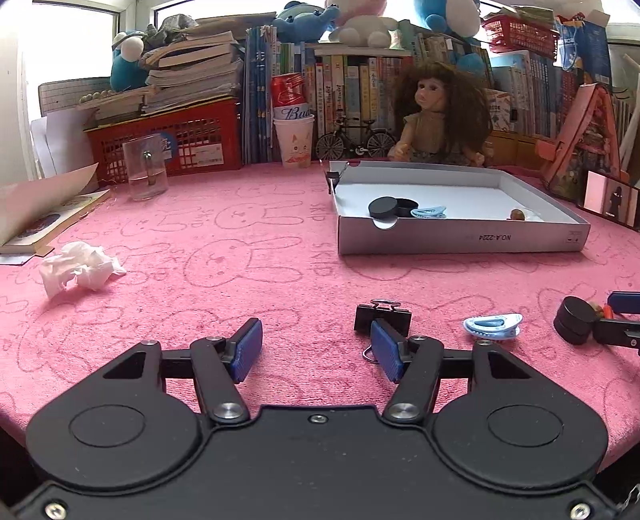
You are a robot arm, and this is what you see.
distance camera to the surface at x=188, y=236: 29.7 centimetres
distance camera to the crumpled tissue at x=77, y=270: 19.7 centimetres
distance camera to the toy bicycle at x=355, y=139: 59.2 centimetres
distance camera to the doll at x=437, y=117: 48.0 centimetres
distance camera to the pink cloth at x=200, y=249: 27.1 centimetres
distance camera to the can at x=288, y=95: 47.2 centimetres
